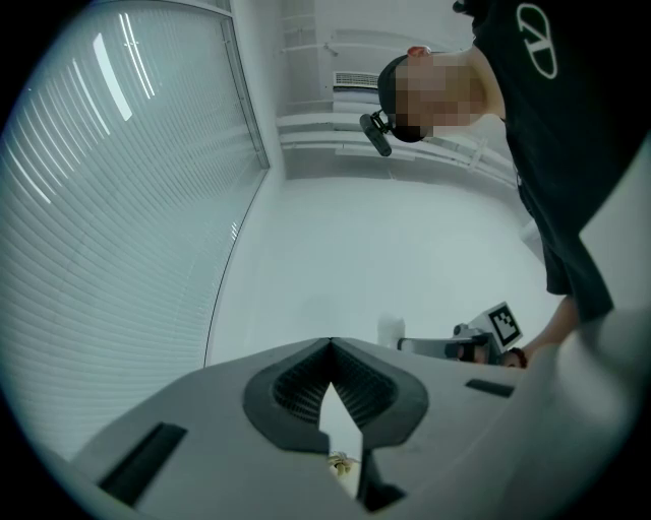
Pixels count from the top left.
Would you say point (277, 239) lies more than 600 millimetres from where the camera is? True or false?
true
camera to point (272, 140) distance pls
~1025 millimetres
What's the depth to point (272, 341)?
~753 millimetres
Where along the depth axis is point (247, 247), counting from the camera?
~828 millimetres
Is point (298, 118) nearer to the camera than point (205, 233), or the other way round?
point (205, 233)
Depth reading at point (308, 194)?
~1316 millimetres
